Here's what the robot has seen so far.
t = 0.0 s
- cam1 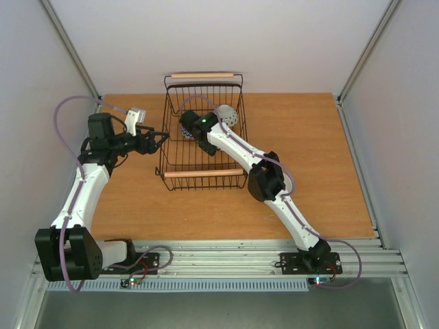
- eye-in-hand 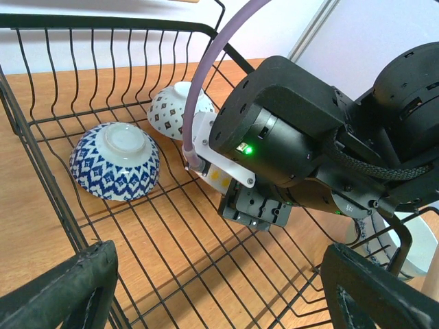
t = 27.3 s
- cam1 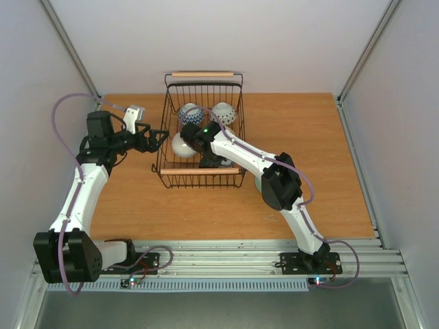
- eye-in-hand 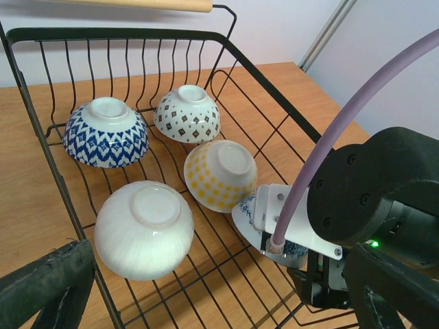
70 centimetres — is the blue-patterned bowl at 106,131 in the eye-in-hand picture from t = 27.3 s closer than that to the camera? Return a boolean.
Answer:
True
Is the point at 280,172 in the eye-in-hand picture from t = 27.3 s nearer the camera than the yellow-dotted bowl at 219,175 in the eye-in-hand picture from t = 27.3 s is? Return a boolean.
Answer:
False
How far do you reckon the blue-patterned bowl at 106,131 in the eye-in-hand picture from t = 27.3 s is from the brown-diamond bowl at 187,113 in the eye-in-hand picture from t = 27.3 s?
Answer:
12.4 centimetres
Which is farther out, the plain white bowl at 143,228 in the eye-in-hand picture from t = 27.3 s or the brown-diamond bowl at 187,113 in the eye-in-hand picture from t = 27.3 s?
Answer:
The brown-diamond bowl
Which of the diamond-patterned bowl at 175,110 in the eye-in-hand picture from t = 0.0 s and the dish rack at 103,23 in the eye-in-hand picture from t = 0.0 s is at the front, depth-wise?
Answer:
The dish rack
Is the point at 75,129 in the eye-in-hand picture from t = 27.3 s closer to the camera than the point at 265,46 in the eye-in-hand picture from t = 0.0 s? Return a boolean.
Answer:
True
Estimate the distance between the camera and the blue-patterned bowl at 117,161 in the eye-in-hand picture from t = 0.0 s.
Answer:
31.4 centimetres
